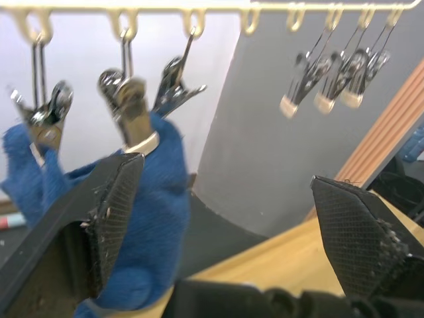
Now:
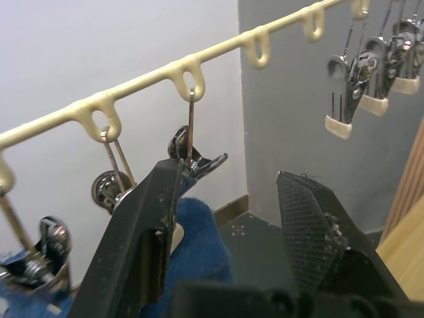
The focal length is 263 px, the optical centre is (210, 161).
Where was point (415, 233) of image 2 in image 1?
[311, 235]
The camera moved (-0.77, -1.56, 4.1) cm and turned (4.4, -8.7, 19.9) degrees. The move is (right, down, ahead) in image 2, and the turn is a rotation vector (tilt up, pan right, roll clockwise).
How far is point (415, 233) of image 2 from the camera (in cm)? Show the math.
Same point in image 1: (311, 235)
Lens distortion: too large to triangulate
Estimated depth ~ 30.0 cm
